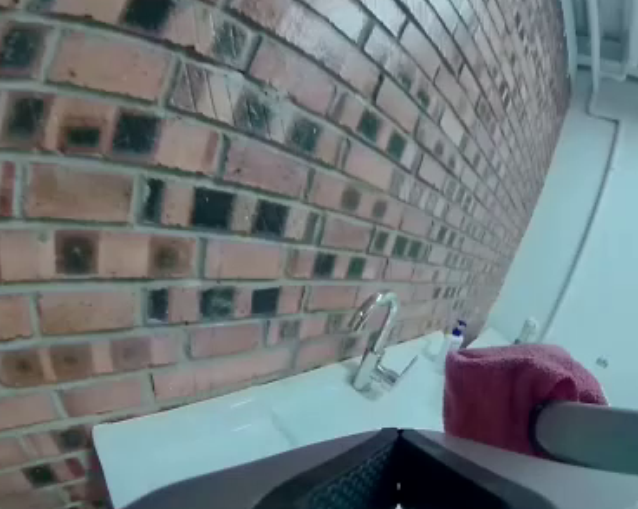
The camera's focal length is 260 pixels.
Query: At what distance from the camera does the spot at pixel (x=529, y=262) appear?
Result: 126.6 centimeters
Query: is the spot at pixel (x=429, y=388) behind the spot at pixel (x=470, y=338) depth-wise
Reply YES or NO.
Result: NO
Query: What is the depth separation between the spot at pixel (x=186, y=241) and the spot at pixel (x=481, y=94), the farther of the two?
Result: 23.7 centimeters
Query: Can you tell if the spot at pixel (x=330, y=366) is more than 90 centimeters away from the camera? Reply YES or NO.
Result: NO
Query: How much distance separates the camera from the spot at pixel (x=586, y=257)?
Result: 101.5 centimeters
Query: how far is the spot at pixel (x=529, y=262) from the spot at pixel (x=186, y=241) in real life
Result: 170.7 centimeters
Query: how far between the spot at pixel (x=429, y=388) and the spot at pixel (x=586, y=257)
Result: 133.8 centimeters
